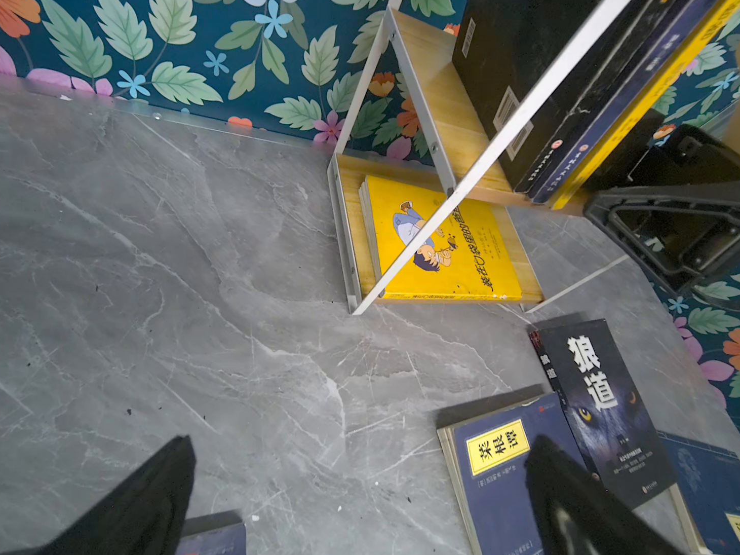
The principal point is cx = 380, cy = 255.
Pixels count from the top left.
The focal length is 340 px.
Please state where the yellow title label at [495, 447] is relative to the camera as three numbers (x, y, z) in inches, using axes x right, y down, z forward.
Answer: 5.6, 7.2, 14.1
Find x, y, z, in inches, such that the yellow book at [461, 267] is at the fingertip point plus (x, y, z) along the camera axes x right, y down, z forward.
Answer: 4.9, -1.8, 12.9
